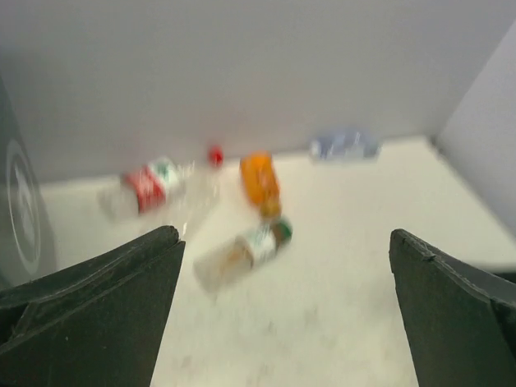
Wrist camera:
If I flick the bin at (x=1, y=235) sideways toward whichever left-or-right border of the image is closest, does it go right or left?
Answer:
left
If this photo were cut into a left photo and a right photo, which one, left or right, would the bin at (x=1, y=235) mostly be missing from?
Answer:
right
